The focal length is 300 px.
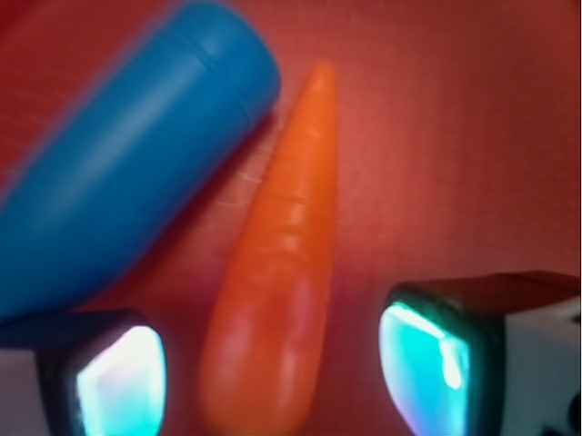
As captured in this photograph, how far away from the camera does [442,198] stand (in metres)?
0.099
